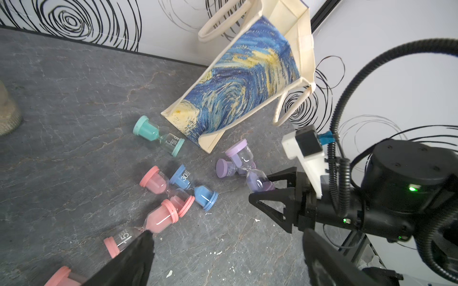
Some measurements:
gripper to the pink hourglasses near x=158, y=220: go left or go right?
Left.

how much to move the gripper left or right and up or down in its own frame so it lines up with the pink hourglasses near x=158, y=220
Left: 119 millimetres, then down: 145 millimetres.

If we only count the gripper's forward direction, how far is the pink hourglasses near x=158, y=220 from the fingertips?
128 millimetres.

